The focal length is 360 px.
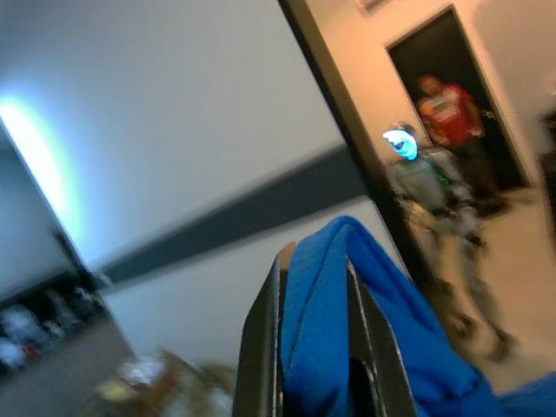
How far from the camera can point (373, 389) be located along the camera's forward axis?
6.3 cm

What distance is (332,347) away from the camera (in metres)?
0.07

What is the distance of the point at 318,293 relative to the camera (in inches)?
2.94

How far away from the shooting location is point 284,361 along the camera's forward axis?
0.213ft

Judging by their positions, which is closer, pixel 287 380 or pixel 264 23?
pixel 287 380

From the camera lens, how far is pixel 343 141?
2.637 ft

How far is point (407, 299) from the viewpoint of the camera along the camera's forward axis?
0.11 meters

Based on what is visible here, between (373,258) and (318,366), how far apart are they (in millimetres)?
50

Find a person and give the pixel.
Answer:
(447, 114)

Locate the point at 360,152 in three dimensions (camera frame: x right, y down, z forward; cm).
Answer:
(17.8, -12.5, 80.8)

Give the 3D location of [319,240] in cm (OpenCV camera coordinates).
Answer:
(0.9, 0.8, 9.0)

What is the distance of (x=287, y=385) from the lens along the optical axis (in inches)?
2.49

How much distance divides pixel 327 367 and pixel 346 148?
2.582ft

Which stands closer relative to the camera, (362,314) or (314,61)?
(362,314)

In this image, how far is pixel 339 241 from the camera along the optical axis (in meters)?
0.09

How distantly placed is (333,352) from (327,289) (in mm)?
13

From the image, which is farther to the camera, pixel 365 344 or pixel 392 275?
pixel 392 275
